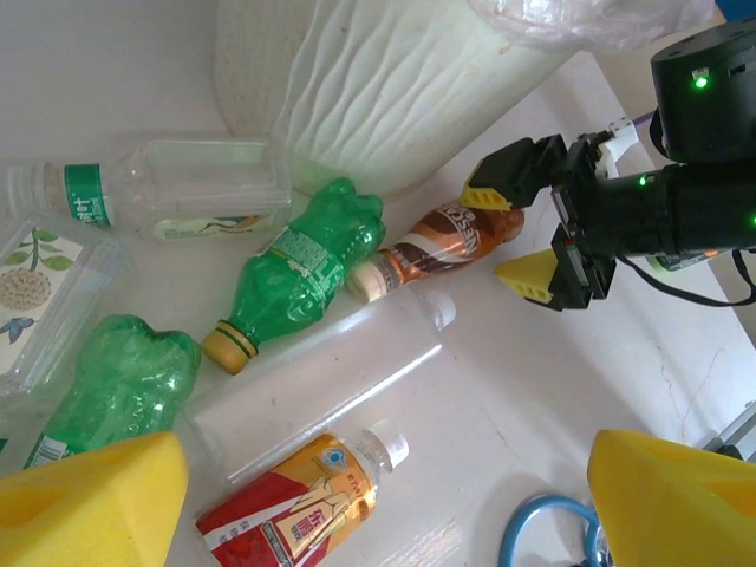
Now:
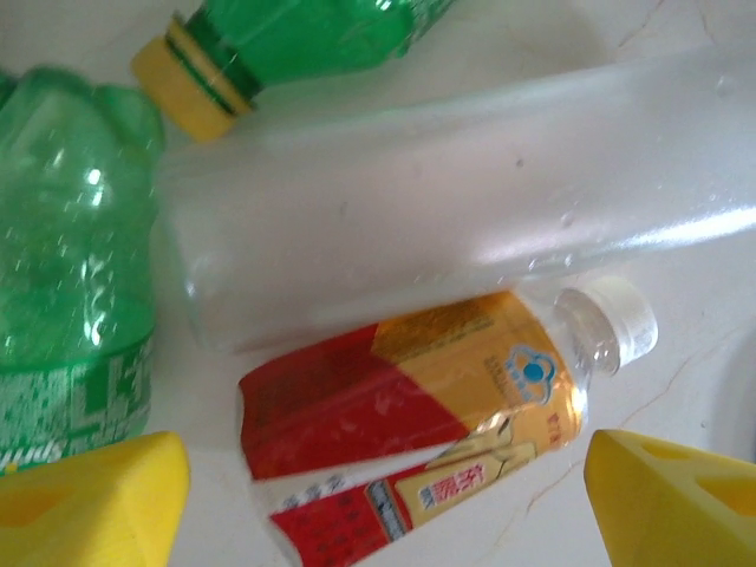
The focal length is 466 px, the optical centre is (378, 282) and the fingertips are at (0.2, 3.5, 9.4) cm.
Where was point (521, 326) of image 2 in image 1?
[329, 440]
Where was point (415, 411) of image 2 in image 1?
[283, 483]
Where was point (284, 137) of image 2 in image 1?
[259, 365]
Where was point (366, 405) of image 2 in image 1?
[261, 485]
